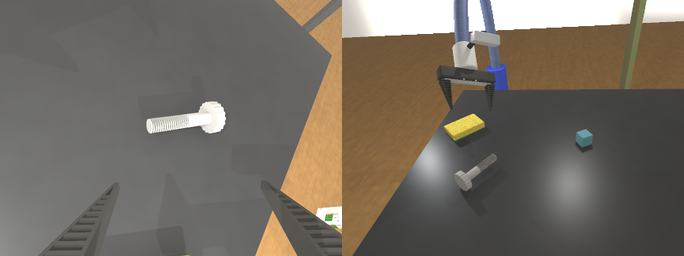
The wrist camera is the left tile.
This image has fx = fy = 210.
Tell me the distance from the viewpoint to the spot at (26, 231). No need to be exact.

The camera is separated from the spot at (26, 231) by 21 centimeters.

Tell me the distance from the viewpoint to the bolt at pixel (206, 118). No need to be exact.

The camera is separated from the bolt at pixel (206, 118) by 31 centimeters.

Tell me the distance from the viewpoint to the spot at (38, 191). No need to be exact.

The camera is separated from the spot at (38, 191) by 22 centimeters.

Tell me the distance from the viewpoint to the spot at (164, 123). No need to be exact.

The camera is separated from the spot at (164, 123) by 28 centimeters.

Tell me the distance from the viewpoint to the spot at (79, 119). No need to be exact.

The camera is separated from the spot at (79, 119) by 27 centimeters.

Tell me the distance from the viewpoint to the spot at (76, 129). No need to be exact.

The camera is separated from the spot at (76, 129) by 26 centimeters.

